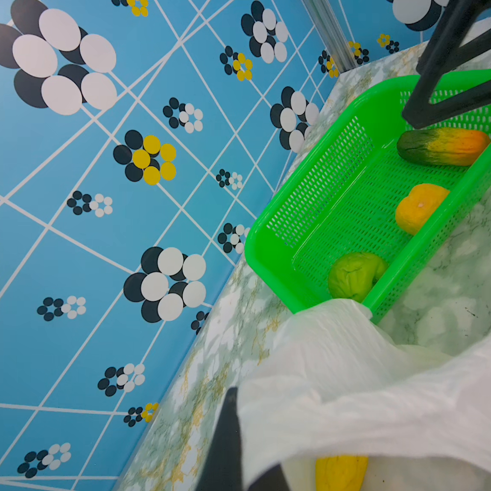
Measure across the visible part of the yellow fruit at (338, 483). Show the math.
Real size ≈ 4.6 cm
Edge pixels: (316, 483), (361, 483)
Apparent size = 361 − 316 = 45 px
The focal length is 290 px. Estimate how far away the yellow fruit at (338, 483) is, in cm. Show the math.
Depth = focal length × real size / apparent size = 290 × 4.6 / 45 = 29.6 cm
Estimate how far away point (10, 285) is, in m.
0.45
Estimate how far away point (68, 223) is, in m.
0.48
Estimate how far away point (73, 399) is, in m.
0.51
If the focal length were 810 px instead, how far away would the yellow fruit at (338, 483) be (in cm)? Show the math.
Depth = focal length × real size / apparent size = 810 × 4.6 / 45 = 82.8 cm
